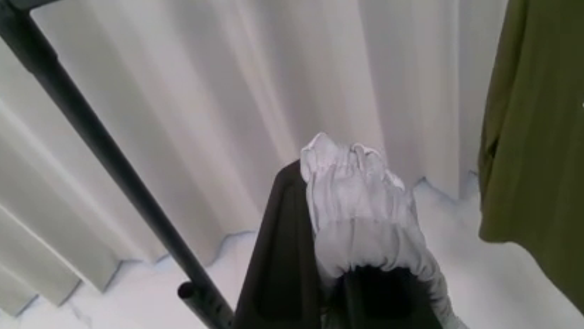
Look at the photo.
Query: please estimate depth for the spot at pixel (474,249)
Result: Roughly 128.0cm
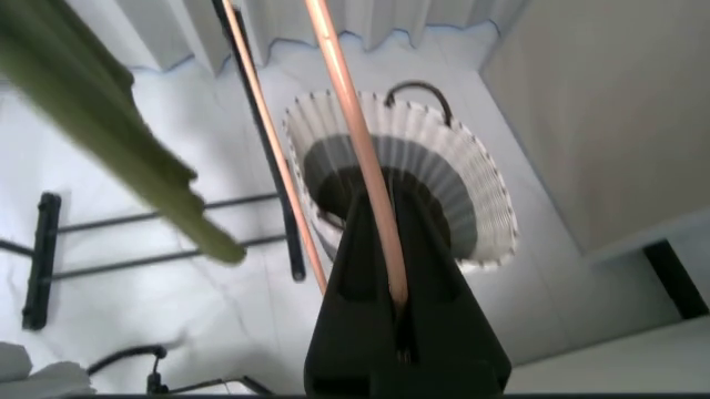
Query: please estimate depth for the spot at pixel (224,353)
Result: Roughly 96.0cm
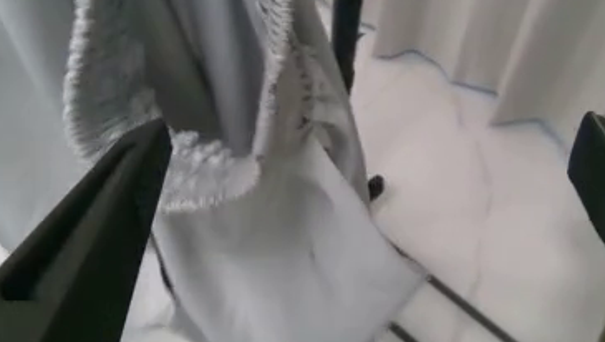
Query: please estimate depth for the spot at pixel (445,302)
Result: Roughly 115.8cm
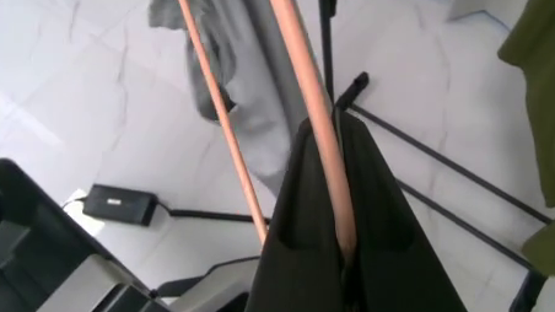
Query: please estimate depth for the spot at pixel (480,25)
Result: Roughly 134.9cm
